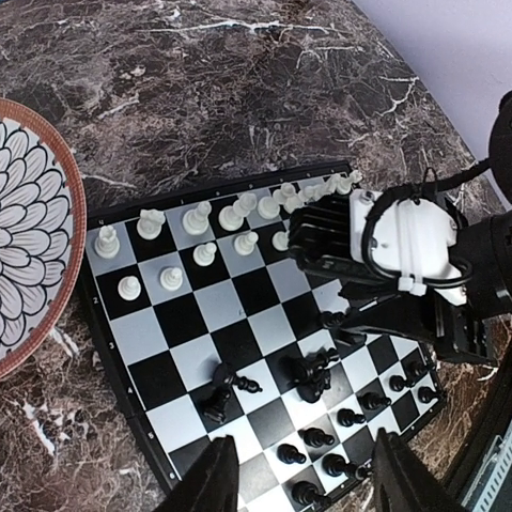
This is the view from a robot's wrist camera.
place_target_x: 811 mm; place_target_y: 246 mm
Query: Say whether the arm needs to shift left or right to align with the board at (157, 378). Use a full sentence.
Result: In the photo, the board at (157, 378) is found to the left of the gripper.
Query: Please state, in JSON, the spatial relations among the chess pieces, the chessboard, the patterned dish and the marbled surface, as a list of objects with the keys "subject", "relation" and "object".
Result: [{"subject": "chess pieces", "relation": "on", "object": "chessboard"}, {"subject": "chessboard", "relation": "on", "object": "marbled surface"}, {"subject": "patterned dish", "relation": "next to", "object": "chessboard"}]
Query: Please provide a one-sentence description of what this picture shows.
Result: A robotic arm reaches over a chessboard with white and black pieces on a dark marbled surface, with a patterned round dish at the left and dark gripper fingers at the bottom edge.
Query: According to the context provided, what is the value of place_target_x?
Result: 811 mm
